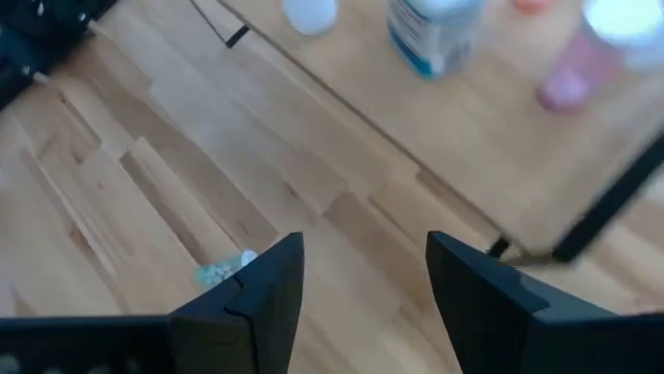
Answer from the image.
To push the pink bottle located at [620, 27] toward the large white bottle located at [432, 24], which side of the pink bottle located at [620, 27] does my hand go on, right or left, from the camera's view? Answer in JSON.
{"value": "right"}
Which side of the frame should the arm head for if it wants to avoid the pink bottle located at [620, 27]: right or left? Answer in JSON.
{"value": "left"}
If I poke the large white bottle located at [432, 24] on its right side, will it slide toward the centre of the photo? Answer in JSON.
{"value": "yes"}
